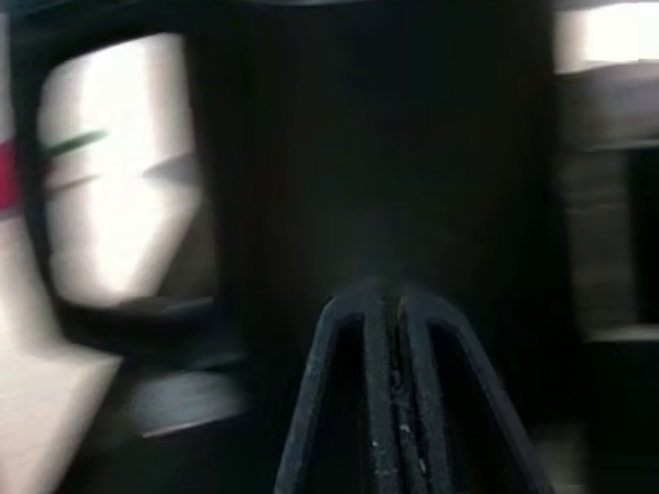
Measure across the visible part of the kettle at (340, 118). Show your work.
Physical size ~ 15.2 cm
Edges: (13, 114), (559, 121)
Apparent size = sqrt((559 - 13)**2 + (121 - 114)**2) = 546 px
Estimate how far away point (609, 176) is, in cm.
34.6
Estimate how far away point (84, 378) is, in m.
0.403
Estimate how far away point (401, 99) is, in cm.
24.4
